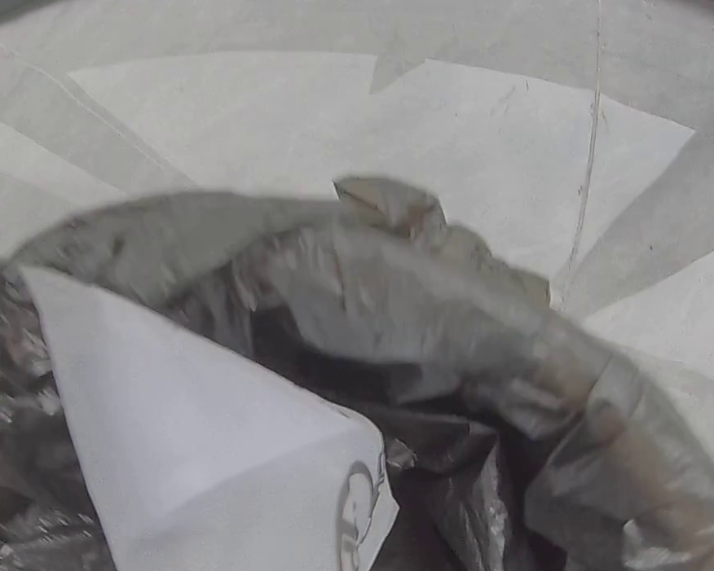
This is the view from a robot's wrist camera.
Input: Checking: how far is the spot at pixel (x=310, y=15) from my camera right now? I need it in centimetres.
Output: 38.0 centimetres
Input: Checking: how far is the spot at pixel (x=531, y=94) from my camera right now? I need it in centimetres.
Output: 32.7 centimetres
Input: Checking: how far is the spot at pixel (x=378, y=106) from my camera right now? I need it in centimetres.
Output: 34.2 centimetres
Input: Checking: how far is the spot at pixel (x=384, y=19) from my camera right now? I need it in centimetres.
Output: 36.5 centimetres
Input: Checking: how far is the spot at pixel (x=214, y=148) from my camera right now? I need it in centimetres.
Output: 36.5 centimetres
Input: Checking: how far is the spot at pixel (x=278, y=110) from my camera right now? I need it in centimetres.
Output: 36.0 centimetres
